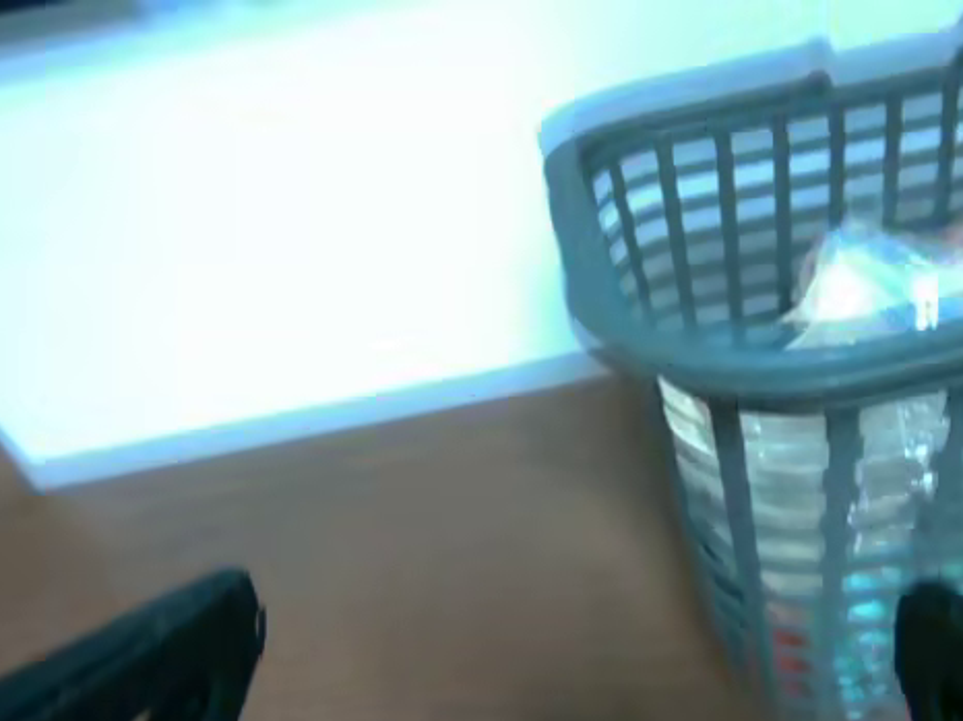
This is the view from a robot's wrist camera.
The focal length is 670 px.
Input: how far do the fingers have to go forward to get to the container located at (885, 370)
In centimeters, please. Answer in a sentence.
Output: The container located at (885, 370) lies ahead of the gripper tips, along the gripper axis, by 7.4 cm.
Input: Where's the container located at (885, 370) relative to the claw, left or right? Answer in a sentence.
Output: In this image, the container located at (885, 370) sits on the gripper's right.
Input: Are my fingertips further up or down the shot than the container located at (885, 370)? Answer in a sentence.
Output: In the shot, the fingertips appear further down.
